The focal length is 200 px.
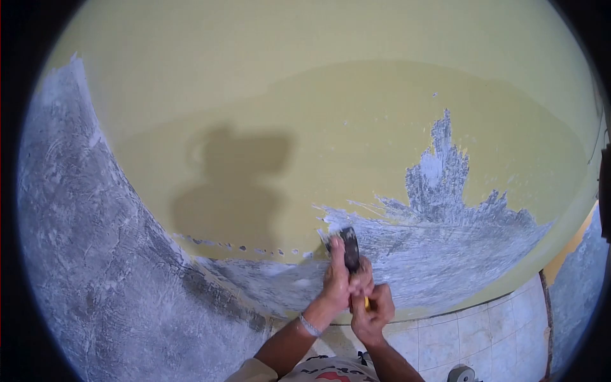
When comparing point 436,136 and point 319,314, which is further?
point 319,314

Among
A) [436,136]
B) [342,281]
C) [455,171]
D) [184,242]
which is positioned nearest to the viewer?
[436,136]

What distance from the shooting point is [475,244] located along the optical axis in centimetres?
35.8

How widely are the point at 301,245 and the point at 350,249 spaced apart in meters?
0.105

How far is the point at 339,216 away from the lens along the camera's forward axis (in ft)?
1.004

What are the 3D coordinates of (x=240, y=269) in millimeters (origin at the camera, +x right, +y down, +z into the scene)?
(-227, 230, 525)

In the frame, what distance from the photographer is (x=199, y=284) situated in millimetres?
559

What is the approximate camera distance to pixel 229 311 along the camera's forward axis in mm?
725

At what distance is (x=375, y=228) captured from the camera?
0.322 meters

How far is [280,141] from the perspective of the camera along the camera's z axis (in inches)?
8.67

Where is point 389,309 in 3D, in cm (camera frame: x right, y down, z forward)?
(12.8, 20.6, 28.3)

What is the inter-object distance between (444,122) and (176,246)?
0.686 meters

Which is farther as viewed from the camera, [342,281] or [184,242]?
[184,242]

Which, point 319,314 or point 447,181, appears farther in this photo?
point 319,314

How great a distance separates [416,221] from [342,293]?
0.178 metres

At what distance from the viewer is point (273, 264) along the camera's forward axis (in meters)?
0.466

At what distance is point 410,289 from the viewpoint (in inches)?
22.55

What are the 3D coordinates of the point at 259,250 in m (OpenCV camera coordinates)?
(-0.130, 0.133, 0.418)

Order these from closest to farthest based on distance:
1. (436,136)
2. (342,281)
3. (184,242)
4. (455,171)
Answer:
(436,136) < (455,171) < (342,281) < (184,242)

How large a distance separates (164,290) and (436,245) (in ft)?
2.370

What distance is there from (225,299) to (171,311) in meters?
0.343

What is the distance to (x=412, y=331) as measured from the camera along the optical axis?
1148 millimetres

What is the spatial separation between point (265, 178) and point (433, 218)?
0.926 feet
